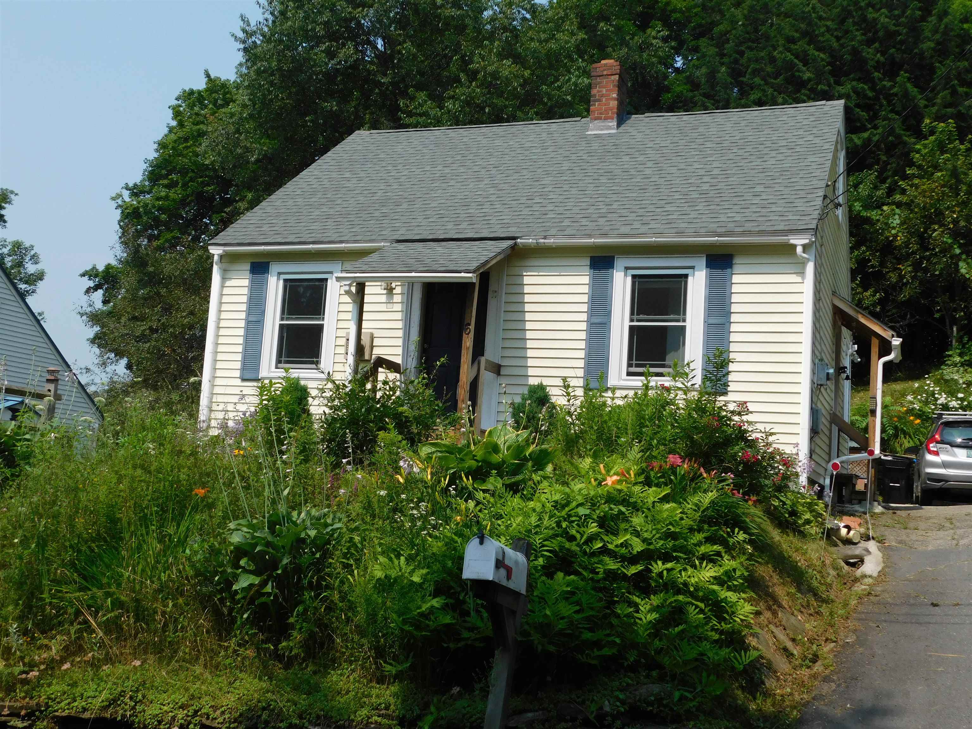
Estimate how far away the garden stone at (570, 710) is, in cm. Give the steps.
Endpoints: (556, 710), (587, 713)
Physical span ≈ 17.4 cm
Span in the image = sqrt((587 - 556)^2 + (713 - 710)^2) = 31 px
Focal length ≈ 1120 px
Distance from the camera = focal length * physical span / span in the image = 1120 * 17.4 / 31 = 628.6 cm
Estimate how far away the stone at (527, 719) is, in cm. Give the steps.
Endpoints: (505, 724), (549, 713)
Physical span ≈ 25.1 cm
Span in the image = sqrt((549 - 505)^2 + (724 - 713)^2) = 45 px
Distance from the camera = focal length * physical span / span in the image = 1120 * 25.1 / 45 = 624.7 cm
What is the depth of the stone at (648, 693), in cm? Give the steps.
Endpoints: (625, 696), (671, 690)
Physical span ≈ 26.6 cm
Span in the image = sqrt((671 - 625)^2 + (696 - 690)^2) = 46 px
Distance from the camera = focal length * physical span / span in the image = 1120 * 26.6 / 46 = 647.7 cm
